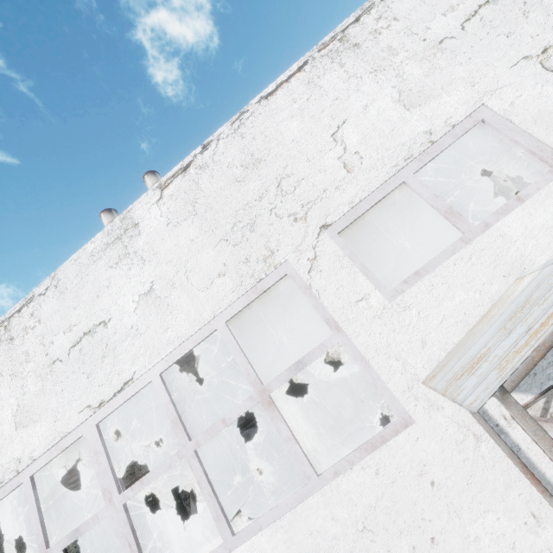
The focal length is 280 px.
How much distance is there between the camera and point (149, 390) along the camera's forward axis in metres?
10.8

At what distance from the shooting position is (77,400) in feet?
14.5

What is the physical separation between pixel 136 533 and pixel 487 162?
9.55 m

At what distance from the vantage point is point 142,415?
12.9m

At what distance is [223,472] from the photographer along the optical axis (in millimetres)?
9773

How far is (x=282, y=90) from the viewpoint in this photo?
15.6 ft

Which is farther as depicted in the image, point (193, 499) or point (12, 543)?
point (12, 543)

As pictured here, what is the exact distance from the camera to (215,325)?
4.08 meters

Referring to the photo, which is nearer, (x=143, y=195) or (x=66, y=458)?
(x=143, y=195)

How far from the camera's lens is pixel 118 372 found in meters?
4.32

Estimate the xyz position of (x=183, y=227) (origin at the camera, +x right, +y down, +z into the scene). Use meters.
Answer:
(-1.56, -0.82, 4.64)

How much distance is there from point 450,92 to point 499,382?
4063mm

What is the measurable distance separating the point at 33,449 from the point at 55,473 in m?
11.3

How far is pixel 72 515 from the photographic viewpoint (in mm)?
17672

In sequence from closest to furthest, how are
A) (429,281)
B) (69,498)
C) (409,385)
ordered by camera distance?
(409,385), (429,281), (69,498)

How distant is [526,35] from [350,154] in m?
2.76

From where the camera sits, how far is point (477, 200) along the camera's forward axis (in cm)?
1279

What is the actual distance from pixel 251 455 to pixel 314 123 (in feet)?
33.7

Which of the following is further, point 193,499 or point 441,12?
point 193,499

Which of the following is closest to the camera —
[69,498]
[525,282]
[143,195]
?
[525,282]

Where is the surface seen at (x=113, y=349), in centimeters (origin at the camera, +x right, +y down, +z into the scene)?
(-262, 118, 445)

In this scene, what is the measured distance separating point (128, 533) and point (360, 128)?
6554 mm

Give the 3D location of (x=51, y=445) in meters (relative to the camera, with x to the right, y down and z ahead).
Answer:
(-3.54, 2.66, 4.35)
